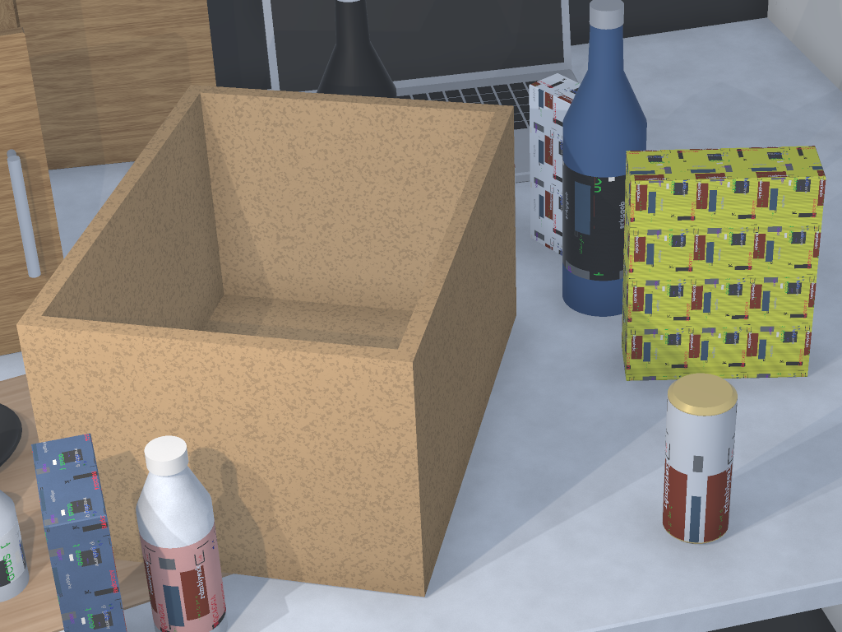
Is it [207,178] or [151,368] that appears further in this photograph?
[207,178]

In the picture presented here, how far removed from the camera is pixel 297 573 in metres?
1.424

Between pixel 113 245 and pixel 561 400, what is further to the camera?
pixel 561 400

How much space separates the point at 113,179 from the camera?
6.530ft

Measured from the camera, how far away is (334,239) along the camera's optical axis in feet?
5.624

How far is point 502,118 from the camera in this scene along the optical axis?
159.3 centimetres

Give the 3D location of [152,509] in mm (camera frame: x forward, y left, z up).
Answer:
(1306, 192, -138)

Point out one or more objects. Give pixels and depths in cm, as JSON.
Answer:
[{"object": "can", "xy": [699, 457], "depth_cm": 139.8}]

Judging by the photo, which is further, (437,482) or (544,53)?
(544,53)

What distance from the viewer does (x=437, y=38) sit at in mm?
2109

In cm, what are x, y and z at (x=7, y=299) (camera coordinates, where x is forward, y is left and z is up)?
(168.0, 38.0, 1.5)

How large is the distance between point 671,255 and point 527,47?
628mm

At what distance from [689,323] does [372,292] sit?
0.313 meters

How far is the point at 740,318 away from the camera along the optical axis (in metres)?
1.599

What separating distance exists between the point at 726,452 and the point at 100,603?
48.6cm

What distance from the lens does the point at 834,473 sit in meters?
1.517

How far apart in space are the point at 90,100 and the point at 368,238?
0.437 metres

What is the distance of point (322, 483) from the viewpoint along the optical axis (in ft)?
4.487
